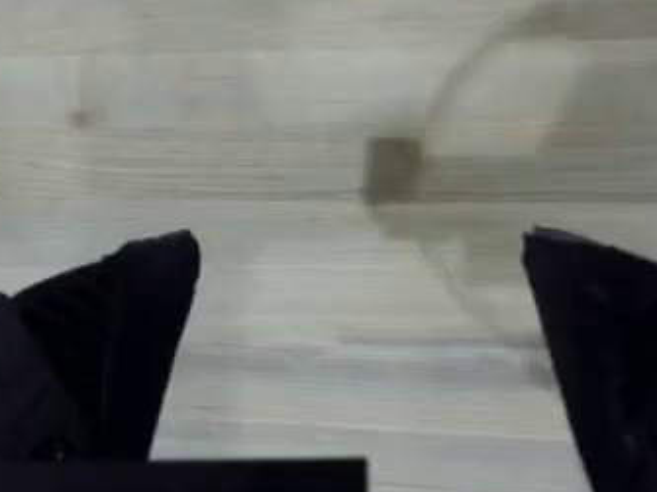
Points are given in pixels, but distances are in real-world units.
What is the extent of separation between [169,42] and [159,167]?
3.07 inches

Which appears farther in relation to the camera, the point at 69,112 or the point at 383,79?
the point at 69,112

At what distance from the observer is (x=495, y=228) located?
0.419m

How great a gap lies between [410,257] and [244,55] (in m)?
0.158

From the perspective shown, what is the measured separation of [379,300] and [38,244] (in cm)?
22.9

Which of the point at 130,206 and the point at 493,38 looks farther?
the point at 130,206

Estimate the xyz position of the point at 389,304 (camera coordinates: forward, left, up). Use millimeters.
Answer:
(442, -37, -36)

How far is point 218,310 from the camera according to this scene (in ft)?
1.527

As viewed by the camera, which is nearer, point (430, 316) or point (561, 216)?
point (561, 216)

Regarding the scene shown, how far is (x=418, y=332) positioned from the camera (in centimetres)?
44.2

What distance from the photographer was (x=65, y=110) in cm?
45.8

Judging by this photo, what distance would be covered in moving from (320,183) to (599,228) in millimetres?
165

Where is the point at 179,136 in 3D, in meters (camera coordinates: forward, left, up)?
(0.447, 0.093, 0.069)

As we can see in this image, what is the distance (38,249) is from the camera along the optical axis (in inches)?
18.99

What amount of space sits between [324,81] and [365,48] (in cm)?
3.1

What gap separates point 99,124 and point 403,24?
20.1cm

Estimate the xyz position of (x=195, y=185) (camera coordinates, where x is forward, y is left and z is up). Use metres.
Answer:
(0.451, 0.083, 0.039)

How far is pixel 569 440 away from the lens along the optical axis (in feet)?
1.433

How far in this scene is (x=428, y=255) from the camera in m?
0.431

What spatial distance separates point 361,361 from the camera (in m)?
0.453

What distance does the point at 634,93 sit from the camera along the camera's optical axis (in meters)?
0.389
